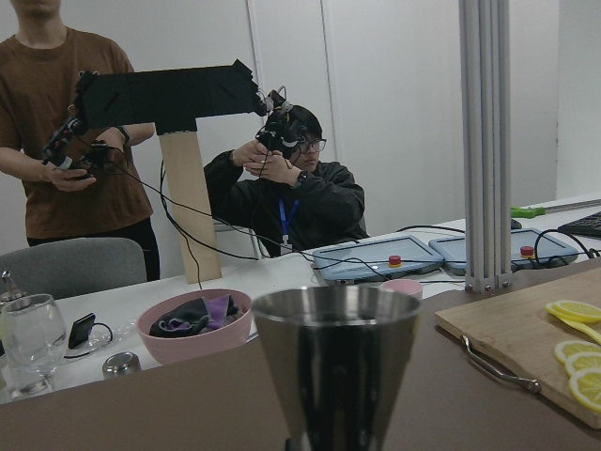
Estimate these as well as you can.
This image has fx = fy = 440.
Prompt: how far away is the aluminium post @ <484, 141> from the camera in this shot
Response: 24.6 in.

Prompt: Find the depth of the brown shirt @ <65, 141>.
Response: 44.2 in.

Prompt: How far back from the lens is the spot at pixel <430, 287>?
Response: 37.7 in.

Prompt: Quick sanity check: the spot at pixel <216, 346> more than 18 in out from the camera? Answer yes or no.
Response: Yes.

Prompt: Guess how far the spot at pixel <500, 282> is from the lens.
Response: 26.4 in.

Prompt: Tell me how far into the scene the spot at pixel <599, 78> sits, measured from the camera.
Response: 88.0 in.

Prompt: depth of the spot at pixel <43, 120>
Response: 52.4 in.

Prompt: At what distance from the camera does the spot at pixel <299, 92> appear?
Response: 101.4 in.

